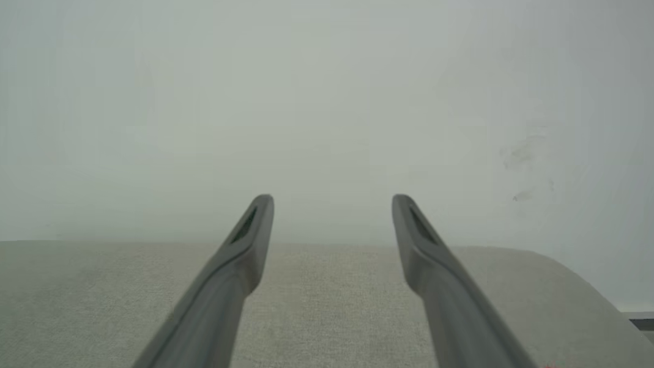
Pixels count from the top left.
<question>Please determine whether the spot at (154,118) is closer to the camera than the spot at (487,62).</question>
<answer>No</answer>
<question>Where along the depth axis is the spot at (464,138), counting from the camera?</question>
<answer>0.571 metres or so.</answer>
<question>Roughly how far is the spot at (487,62) from the spot at (464,138) in the actual scene?</question>
<answer>Roughly 0.139 metres in a straight line.</answer>
<question>Report the depth value at the spot at (179,137).</question>
<answer>Looks like 0.620 metres.</answer>
<question>distance camera the spot at (612,312)</question>
<answer>Looks like 0.338 metres.</answer>
<question>I want the one farther from the camera, the spot at (191,247) or the spot at (58,324).</question>
<answer>The spot at (191,247) is the farther one.</answer>
